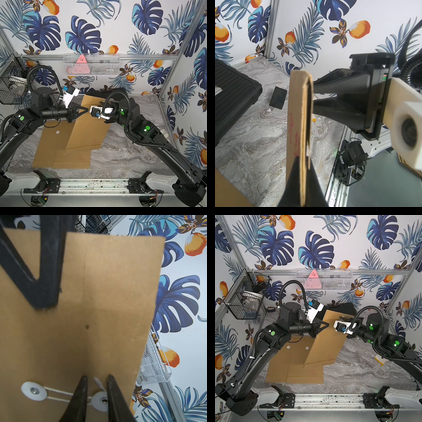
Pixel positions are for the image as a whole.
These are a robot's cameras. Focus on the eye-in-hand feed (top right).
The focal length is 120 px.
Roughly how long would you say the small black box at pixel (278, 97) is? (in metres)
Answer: 0.112 m.
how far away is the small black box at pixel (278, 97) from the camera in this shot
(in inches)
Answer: 24.4 in.
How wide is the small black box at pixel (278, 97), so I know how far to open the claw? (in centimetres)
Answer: 7.1 cm.
